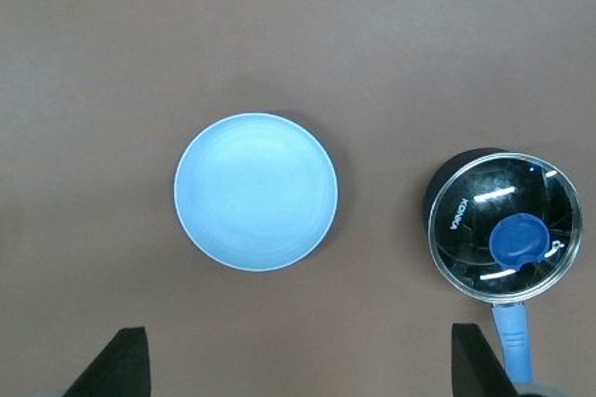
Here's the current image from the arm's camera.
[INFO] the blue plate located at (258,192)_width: 19.9 centimetres
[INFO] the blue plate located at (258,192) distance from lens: 65.0 centimetres
